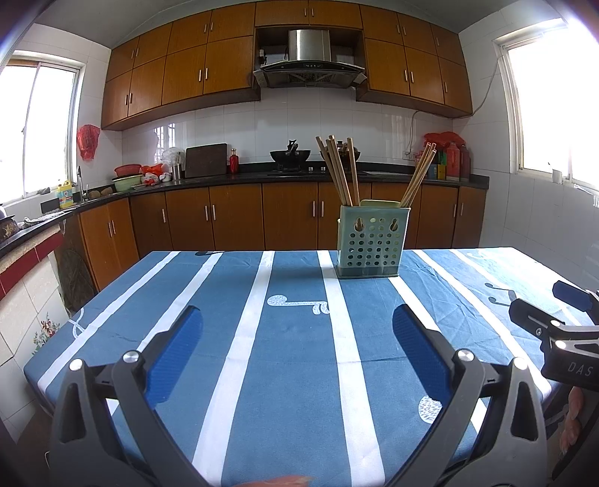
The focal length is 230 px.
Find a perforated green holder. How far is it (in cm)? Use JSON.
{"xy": [371, 235], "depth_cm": 39.8}
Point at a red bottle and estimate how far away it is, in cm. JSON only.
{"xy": [234, 161], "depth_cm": 184.0}
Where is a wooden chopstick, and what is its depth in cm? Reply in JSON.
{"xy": [336, 153], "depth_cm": 31.4}
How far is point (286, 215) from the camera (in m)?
1.525
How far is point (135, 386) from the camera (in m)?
0.049
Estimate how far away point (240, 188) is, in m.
1.457
